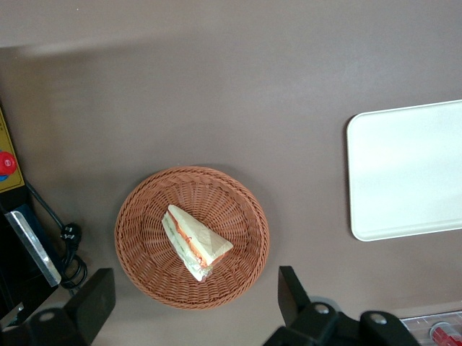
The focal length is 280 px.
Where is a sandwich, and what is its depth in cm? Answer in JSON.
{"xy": [198, 245], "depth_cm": 47.7}
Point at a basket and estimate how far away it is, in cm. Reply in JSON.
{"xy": [215, 198], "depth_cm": 55.3}
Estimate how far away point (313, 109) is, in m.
0.534
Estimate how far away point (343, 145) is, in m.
0.549
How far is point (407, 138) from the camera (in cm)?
54.5
